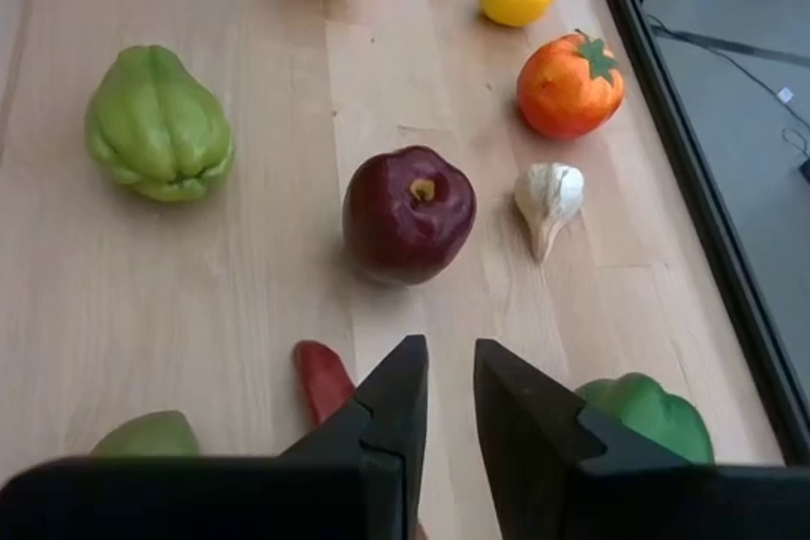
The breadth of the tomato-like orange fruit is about 78 mm.
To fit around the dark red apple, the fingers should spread 67 mm.
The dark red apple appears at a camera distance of 242 mm.
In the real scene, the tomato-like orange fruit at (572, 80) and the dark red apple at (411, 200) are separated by 191 mm, point to point.
